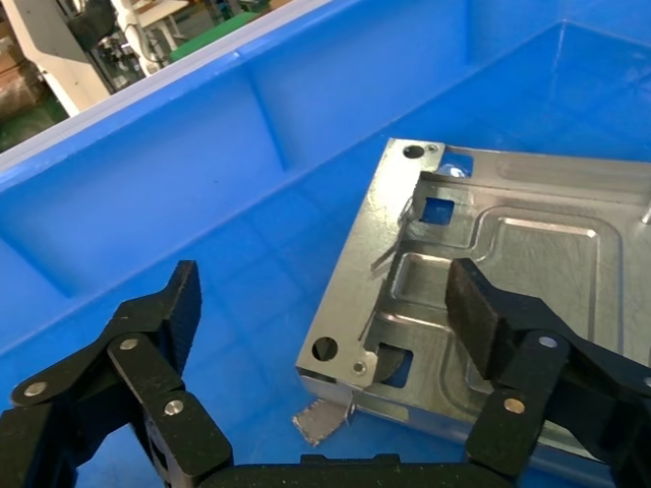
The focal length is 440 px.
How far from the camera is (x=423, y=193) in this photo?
19.9 cm

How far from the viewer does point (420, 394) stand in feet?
0.481

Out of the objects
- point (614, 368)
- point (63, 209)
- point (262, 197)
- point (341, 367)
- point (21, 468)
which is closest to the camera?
point (21, 468)

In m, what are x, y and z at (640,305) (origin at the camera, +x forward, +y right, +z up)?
(0.160, 0.108, -0.021)

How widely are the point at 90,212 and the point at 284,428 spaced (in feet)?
0.420

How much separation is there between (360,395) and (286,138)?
0.439 ft

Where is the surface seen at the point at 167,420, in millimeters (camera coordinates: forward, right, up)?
(84, -31, -35)

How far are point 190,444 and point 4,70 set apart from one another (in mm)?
4747

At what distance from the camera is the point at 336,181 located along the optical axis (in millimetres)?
239

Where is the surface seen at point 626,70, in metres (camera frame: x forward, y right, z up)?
(0.242, 0.156, 0.090)

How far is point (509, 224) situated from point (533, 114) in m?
0.085

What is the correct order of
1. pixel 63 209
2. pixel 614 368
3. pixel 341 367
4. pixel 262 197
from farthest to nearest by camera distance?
pixel 262 197
pixel 63 209
pixel 341 367
pixel 614 368

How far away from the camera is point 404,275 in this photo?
0.178 meters

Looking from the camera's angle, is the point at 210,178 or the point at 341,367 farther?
the point at 210,178

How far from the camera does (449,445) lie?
15.2cm

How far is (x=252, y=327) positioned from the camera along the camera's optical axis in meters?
0.193

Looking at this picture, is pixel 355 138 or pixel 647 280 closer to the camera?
pixel 647 280

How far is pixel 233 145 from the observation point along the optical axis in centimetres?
21.3

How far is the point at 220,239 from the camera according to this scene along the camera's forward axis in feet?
0.756

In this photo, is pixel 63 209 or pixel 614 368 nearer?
pixel 614 368

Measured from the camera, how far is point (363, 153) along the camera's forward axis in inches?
9.74

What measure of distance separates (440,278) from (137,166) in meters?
0.139

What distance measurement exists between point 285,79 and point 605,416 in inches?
6.91
